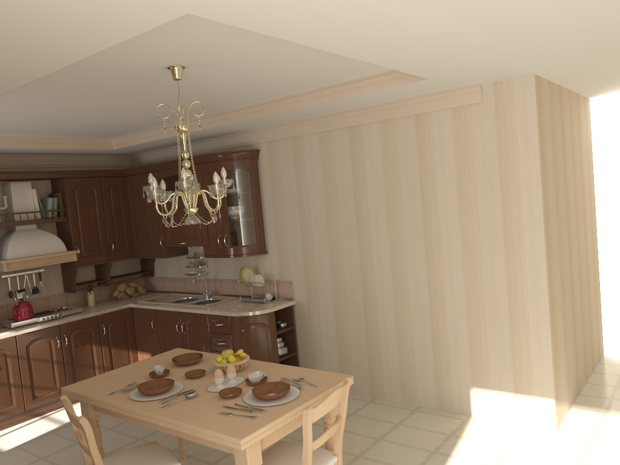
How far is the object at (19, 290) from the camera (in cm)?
543.0
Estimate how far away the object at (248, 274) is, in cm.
533.7
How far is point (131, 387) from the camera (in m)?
3.196
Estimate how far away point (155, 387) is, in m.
3.050
